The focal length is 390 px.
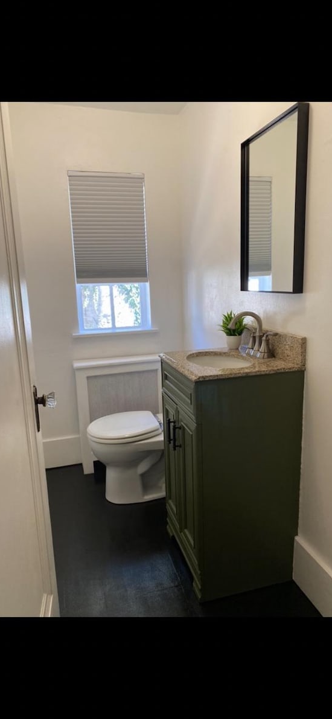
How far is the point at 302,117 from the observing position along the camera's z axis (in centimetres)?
138

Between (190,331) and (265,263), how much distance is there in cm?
121

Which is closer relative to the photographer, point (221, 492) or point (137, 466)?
point (221, 492)

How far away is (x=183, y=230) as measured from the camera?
2.86 meters

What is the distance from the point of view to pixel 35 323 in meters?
2.66

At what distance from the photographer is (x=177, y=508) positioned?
185 centimetres

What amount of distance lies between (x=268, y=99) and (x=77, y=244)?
99.9 inches

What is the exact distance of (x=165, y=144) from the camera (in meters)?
2.76

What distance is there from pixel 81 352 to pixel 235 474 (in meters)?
1.63

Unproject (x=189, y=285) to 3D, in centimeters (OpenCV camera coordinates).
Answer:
(17, -54, 285)

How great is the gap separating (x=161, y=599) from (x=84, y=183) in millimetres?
2472

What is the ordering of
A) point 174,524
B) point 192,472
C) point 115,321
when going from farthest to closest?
1. point 115,321
2. point 174,524
3. point 192,472

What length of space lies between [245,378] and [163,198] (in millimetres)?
1871

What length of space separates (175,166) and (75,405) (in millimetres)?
1883

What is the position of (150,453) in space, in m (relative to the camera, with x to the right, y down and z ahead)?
(-0.10, 0.56, 2.32)

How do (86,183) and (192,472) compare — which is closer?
(192,472)

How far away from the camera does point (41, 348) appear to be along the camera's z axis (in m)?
2.71

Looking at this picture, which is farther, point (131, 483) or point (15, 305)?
point (131, 483)

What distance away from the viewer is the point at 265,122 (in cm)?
166

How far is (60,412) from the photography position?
2.80 metres

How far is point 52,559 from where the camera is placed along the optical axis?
144cm

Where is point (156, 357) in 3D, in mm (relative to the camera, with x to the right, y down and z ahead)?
(-71, -12, 2896)

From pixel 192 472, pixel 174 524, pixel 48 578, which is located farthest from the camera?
pixel 174 524
